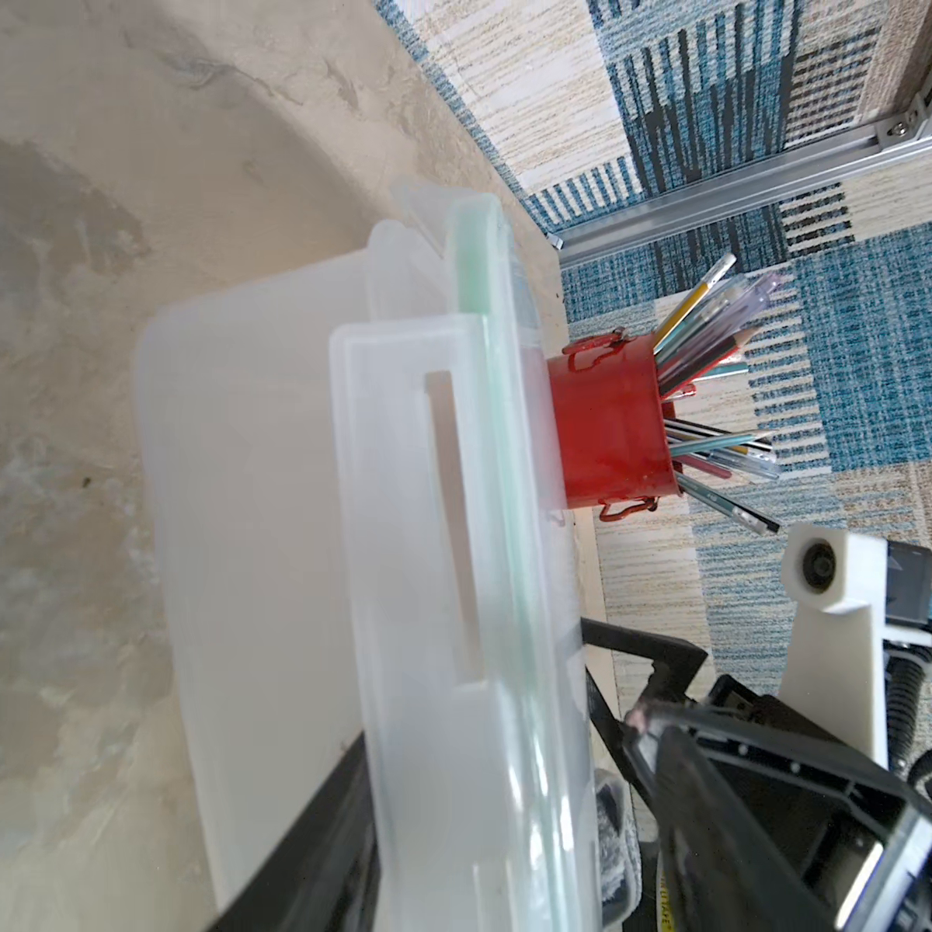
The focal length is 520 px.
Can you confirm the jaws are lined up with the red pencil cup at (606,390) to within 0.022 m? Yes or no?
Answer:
no
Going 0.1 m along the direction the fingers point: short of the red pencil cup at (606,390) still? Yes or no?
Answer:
yes
